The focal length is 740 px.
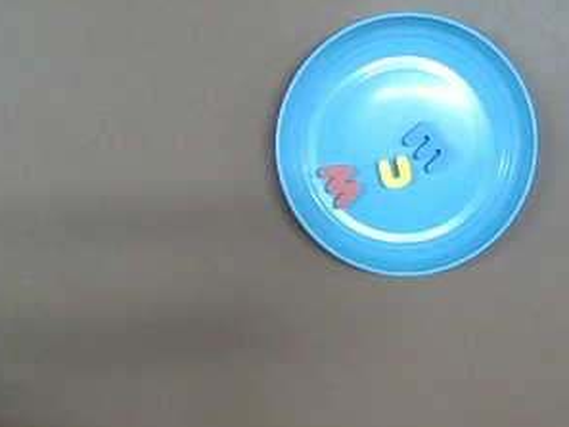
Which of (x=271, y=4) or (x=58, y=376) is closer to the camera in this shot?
(x=271, y=4)

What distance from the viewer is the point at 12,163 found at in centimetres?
60.8

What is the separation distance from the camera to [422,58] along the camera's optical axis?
56.0 cm

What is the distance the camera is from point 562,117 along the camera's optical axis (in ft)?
1.850

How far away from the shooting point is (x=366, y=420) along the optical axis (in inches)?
24.20

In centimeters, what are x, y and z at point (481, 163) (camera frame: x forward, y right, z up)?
(56.8, 15.4, 3.9)

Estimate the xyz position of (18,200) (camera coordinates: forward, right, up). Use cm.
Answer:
(61.2, -21.0, 1.0)

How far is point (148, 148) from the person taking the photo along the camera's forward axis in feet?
1.957

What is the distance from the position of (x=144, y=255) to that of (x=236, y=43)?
0.183 m

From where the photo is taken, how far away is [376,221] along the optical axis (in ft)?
1.909

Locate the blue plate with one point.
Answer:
(491, 108)

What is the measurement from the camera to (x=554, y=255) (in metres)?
0.580

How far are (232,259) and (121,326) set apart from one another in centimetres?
10.9

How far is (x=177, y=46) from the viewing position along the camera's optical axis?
58.3 centimetres

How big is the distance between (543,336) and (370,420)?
16.0 centimetres

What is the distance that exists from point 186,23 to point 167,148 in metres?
0.096

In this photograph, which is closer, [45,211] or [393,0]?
[393,0]
